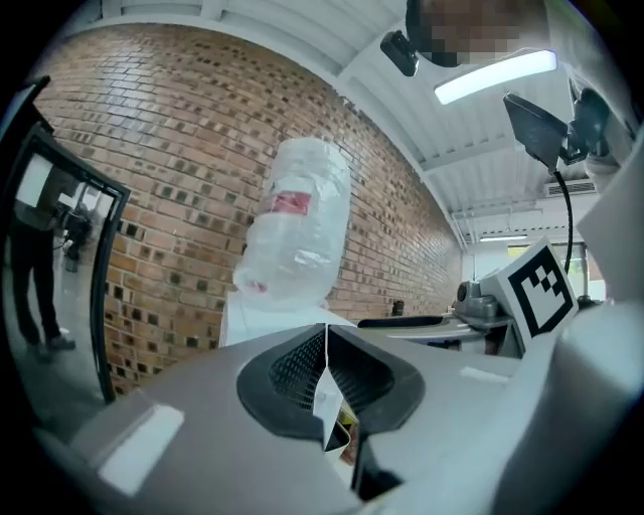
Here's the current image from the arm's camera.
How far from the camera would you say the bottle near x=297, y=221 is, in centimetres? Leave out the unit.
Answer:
30.2
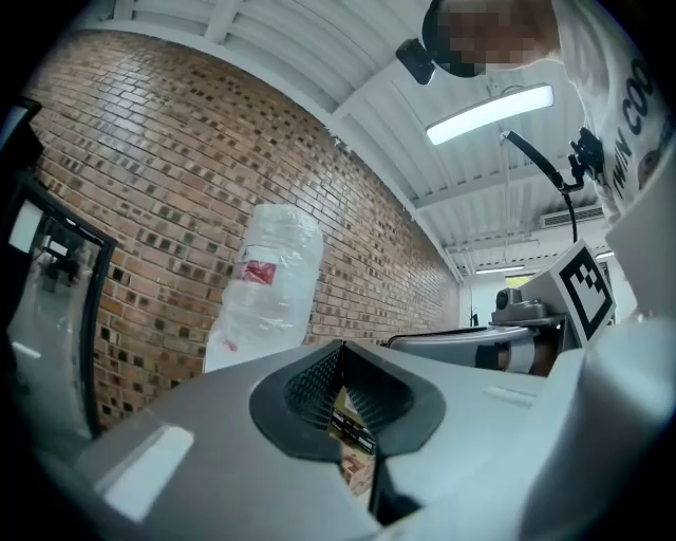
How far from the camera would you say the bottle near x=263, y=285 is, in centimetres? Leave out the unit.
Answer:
34.6
